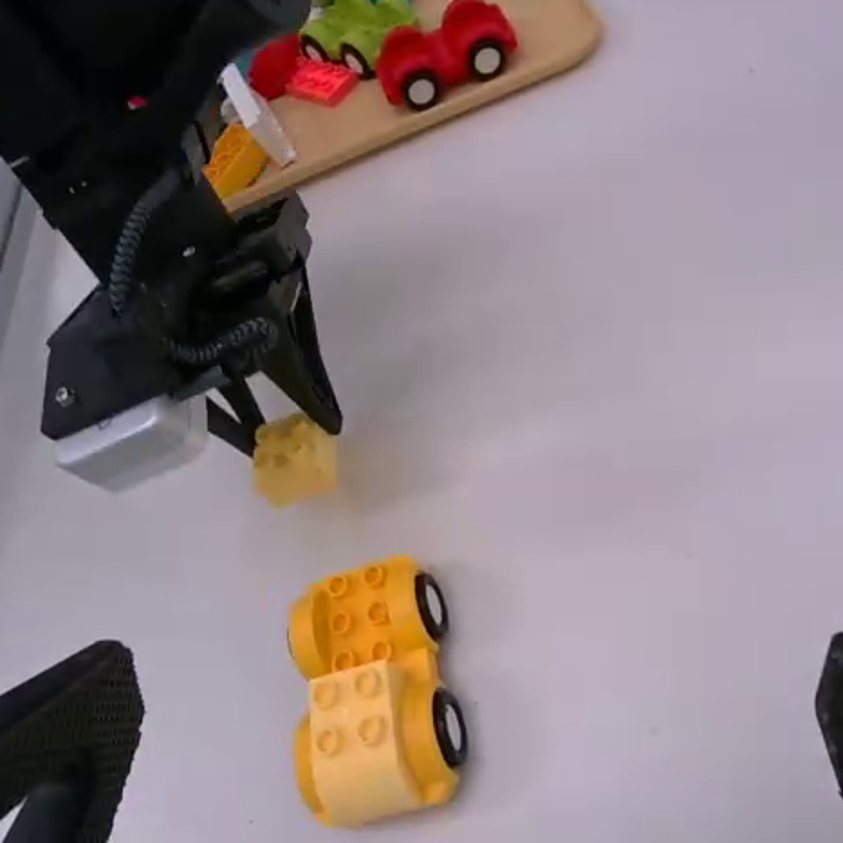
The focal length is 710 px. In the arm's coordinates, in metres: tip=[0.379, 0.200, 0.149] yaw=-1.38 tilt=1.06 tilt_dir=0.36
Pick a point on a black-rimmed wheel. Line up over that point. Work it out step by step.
Black-rimmed wheel: pixel (452, 730)
Where the gripper would land: (638, 801)
Gap right in the image ≈ -0.064 m
Gap up in the image ≈ 0.024 m
Image right, in the arm's axes = (cos(yaw), sin(yaw)) = (cos(-1.38), sin(-1.38)) = (0.190, -0.982)
Image up, in the arm's axes = (-sin(yaw), cos(yaw)) = (0.982, 0.190)
Move = gap right × image right + gap up × image up = -0.064 × (0.190, -0.982) + 0.024 × (0.982, 0.190) = (0.011, 0.067) m
Goal = tip + move = (0.379, 0.200) + (0.011, 0.067) = (0.390, 0.267) m
Length of the move = √(0.011² + 0.067²) = 0.068 m
Already lined up (within 0.02 m)? 0.068 ≥ 0.02, so no
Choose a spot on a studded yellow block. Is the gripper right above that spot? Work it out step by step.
Studded yellow block: pixel (295, 455)
Where the gripper would land: (638, 801)
Gap right in the image ≈ -0.127 m
Gap up in the image ≈ 0.135 m
Image right, in the arm's axes = (cos(yaw), sin(yaw)) = (cos(-1.38), sin(-1.38)) = (0.190, -0.982)
Image up, in the arm's axes = (-sin(yaw), cos(yaw)) = (0.982, 0.190)
Move = gap right × image right + gap up × image up = -0.127 × (0.190, -0.982) + 0.135 × (0.982, 0.190) = (0.108, 0.150) m
Goal = tip + move = (0.379, 0.200) + (0.108, 0.150) = (0.487, 0.350) m
Length of the move = √(0.108² + 0.150²) = 0.185 m
Lined up (within 0.02 m)? 0.185 ≥ 0.02, so no
